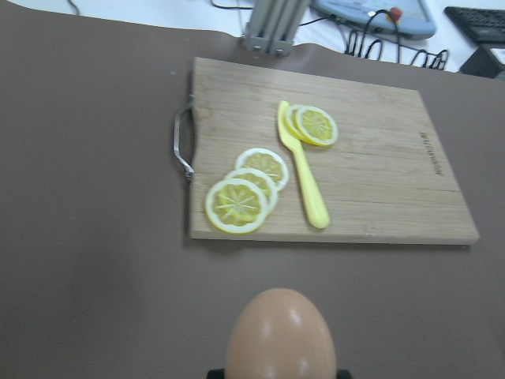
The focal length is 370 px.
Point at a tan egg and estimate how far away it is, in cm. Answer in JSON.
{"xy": [281, 339], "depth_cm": 13.5}
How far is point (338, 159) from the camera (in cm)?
42.5
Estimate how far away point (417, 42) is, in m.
0.85
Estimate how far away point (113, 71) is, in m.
0.43
